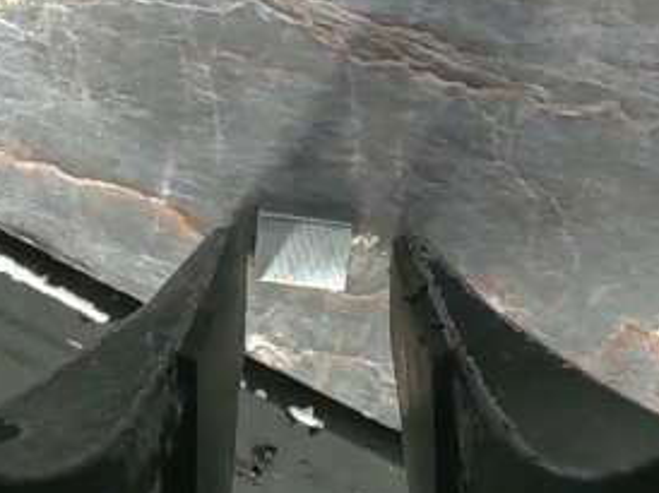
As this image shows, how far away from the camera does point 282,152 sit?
0.147 m

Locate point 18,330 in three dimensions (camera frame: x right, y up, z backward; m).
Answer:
(-0.055, -0.014, -0.167)

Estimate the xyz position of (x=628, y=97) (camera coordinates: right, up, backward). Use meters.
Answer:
(0.044, 0.022, -0.138)

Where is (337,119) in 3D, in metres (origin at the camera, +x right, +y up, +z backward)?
(0.001, 0.020, -0.143)

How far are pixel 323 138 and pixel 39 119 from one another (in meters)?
0.045

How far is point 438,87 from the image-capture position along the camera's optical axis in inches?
5.48

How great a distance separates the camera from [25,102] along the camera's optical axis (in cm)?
14.6

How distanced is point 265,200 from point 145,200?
20 mm

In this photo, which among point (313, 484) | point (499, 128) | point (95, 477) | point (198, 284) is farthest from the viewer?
point (313, 484)

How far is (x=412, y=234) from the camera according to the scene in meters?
0.151

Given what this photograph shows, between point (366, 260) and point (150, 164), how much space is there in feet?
0.126

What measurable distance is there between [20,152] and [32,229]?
0.047 ft

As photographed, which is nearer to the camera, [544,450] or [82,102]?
[544,450]

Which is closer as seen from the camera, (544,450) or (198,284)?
(544,450)

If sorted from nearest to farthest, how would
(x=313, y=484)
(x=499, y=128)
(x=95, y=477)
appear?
(x=95, y=477)
(x=499, y=128)
(x=313, y=484)

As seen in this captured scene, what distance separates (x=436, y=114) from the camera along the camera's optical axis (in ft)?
0.464

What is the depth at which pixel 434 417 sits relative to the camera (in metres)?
0.092

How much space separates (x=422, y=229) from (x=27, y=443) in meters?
0.089

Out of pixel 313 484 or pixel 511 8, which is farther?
pixel 313 484

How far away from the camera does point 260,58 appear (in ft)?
0.456

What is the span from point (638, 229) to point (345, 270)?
0.047 metres

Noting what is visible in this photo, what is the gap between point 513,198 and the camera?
0.148m

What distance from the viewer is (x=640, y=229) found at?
0.488 ft
